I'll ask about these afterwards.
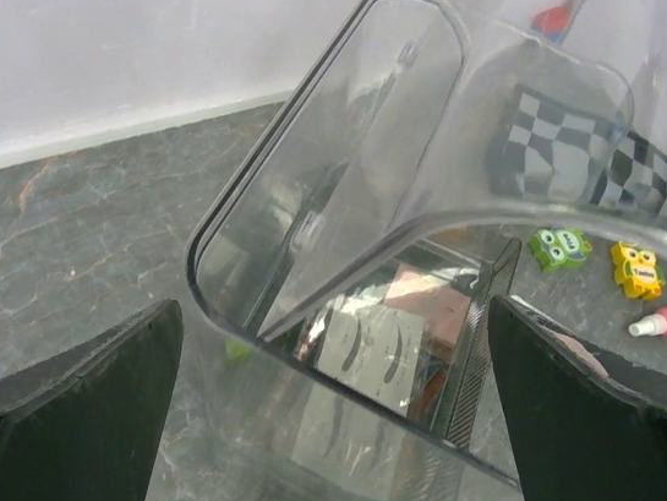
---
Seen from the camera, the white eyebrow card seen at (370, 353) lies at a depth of 44.6 centimetres.
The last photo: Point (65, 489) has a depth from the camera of 8.6 centimetres.
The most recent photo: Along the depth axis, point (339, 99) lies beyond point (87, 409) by 17.8 centimetres.
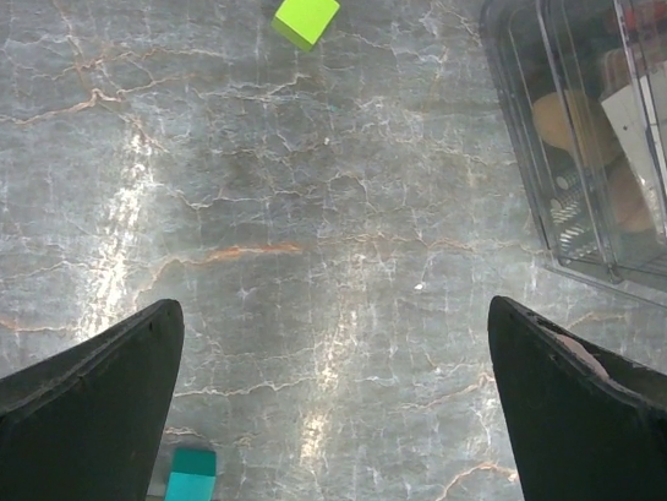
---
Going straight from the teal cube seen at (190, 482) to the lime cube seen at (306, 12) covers 26.0 centimetres.
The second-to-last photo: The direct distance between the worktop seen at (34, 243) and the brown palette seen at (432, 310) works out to 39.7 centimetres.
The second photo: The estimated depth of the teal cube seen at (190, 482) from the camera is 29.6 centimetres.
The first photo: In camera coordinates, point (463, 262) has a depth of 50.1 centimetres.
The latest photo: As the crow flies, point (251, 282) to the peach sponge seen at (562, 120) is 19.2 centimetres.
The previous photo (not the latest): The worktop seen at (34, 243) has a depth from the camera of 53.0 centimetres.
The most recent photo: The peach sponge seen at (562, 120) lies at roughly 27.5 centimetres from the camera.
